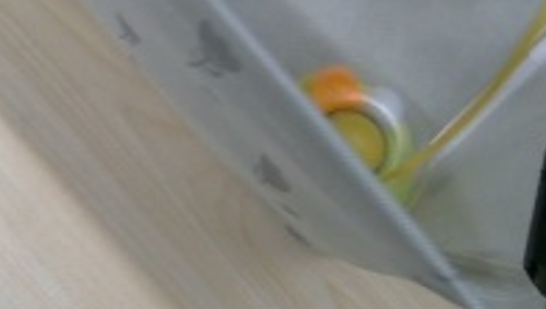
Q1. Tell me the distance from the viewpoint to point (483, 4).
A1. Point (483, 4) sits about 0.384 m away.

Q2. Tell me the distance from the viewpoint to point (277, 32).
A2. Point (277, 32) sits about 0.363 m away.

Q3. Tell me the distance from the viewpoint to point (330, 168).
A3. Point (330, 168) sits about 0.178 m away.

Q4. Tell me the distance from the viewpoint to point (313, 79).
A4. Point (313, 79) sits about 0.331 m away.

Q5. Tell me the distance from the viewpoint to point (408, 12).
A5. Point (408, 12) sits about 0.377 m away.

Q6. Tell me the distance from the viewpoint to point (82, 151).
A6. Point (82, 151) sits about 0.344 m away.

